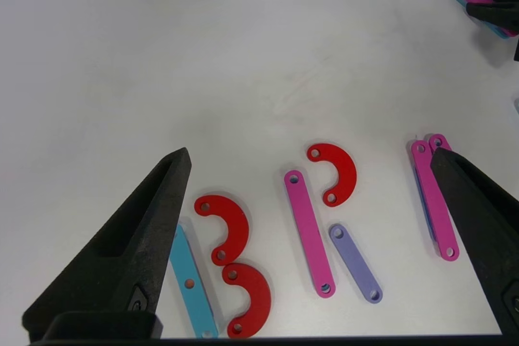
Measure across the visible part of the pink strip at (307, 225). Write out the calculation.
Physical size ~ 13.2 cm
Endpoints: (291, 170), (328, 297)
Size in the image = sqrt((328 - 291)**2 + (297 - 170)**2) = 132 px
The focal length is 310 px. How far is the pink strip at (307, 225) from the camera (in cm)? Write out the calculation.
Distance from the camera = focal length * physical size / size in the image = 310 * 13.2 / 132 = 31.0 cm
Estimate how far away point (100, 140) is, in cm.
32.1
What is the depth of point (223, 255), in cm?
30.9
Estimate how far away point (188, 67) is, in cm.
34.1
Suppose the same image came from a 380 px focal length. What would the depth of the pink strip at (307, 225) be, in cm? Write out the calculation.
Distance from the camera = focal length * physical size / size in the image = 380 * 13.2 / 132 = 38.0 cm
